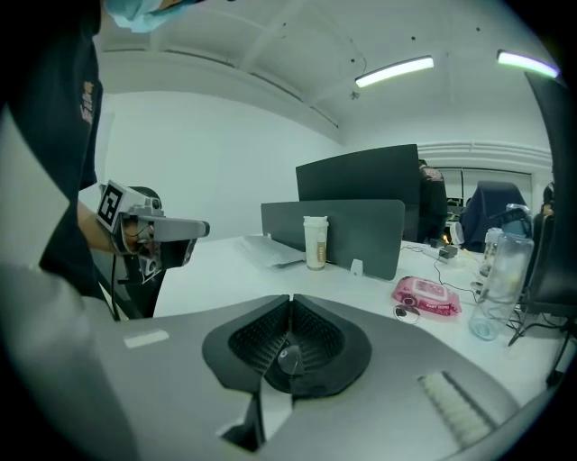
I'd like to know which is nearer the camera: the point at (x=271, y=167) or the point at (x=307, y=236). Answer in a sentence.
Of the point at (x=271, y=167) and the point at (x=307, y=236), nearest the camera position is the point at (x=307, y=236).
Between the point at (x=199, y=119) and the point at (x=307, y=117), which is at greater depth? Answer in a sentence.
Of the point at (x=199, y=119) and the point at (x=307, y=117), the one farther from the camera is the point at (x=307, y=117).
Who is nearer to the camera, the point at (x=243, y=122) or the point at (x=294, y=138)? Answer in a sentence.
Between the point at (x=294, y=138) and the point at (x=243, y=122), the nearer to the camera turns out to be the point at (x=243, y=122).
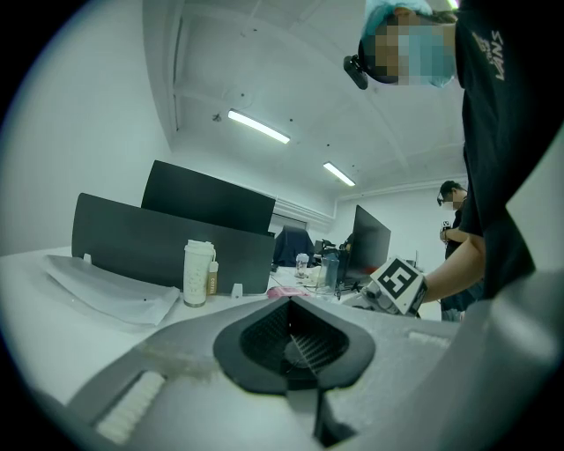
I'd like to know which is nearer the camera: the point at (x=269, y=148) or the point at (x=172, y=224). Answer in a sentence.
Of the point at (x=269, y=148) and the point at (x=172, y=224), nearest the camera position is the point at (x=172, y=224).
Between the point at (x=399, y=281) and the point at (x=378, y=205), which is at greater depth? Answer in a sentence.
Of the point at (x=399, y=281) and the point at (x=378, y=205), the one farther from the camera is the point at (x=378, y=205).
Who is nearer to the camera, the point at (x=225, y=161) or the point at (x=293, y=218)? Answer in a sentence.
Between the point at (x=293, y=218) and the point at (x=225, y=161), the nearer to the camera turns out to be the point at (x=225, y=161).
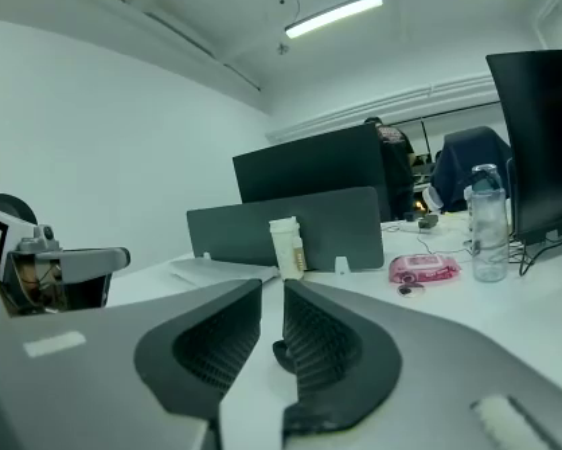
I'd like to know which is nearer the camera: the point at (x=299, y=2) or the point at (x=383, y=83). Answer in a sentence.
Of the point at (x=299, y=2) and the point at (x=383, y=83), nearest the camera position is the point at (x=299, y=2).
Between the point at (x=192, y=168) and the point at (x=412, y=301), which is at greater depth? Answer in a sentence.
Of the point at (x=192, y=168) and the point at (x=412, y=301), the one farther from the camera is the point at (x=192, y=168).
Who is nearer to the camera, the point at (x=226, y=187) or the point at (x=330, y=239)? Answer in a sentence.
Between the point at (x=330, y=239) and the point at (x=226, y=187), the nearer to the camera turns out to be the point at (x=330, y=239).
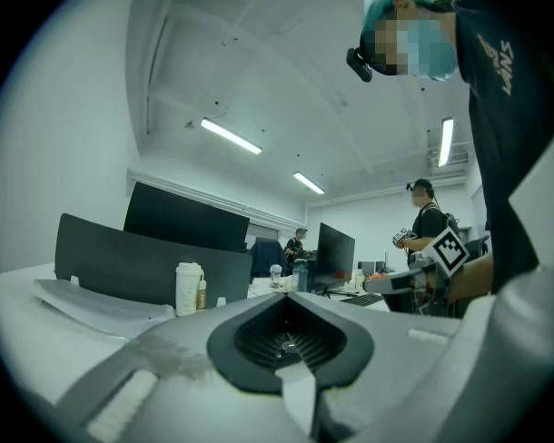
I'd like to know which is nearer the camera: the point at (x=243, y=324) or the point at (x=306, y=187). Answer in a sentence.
Of the point at (x=243, y=324) and the point at (x=306, y=187), nearest the camera position is the point at (x=243, y=324).
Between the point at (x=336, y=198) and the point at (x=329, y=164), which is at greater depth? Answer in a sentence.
Of the point at (x=336, y=198) and the point at (x=329, y=164), the one farther from the camera is the point at (x=336, y=198).
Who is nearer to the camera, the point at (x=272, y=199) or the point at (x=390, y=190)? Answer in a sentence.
Between the point at (x=390, y=190) and the point at (x=272, y=199), the nearer to the camera turns out to be the point at (x=390, y=190).
